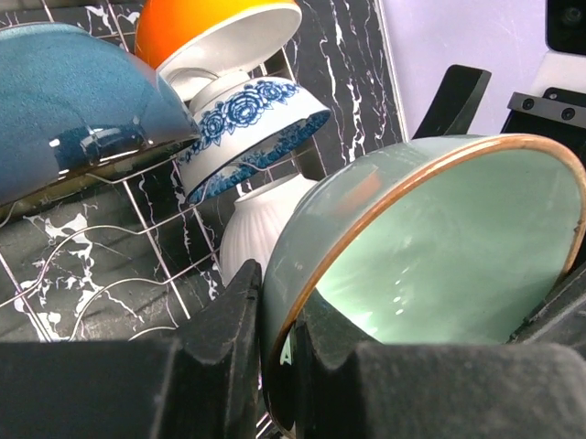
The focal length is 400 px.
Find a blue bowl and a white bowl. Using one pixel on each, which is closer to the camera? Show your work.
Blue bowl: pixel (55, 112), depth ≈ 14.4 cm
White bowl: pixel (260, 118), depth ≈ 22.9 cm
Compare the depths: 14.4 < 22.9
Closer: blue bowl
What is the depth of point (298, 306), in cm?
9.4
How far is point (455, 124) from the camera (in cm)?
21.0
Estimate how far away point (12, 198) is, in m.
0.139
